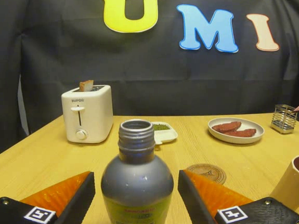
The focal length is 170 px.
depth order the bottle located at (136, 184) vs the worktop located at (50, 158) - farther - the worktop
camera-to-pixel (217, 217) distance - 7 cm
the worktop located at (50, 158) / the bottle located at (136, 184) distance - 37 cm
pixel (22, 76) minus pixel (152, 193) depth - 60 cm
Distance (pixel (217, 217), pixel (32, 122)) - 99 cm
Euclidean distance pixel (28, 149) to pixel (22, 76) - 56 cm
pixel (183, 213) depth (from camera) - 22 cm
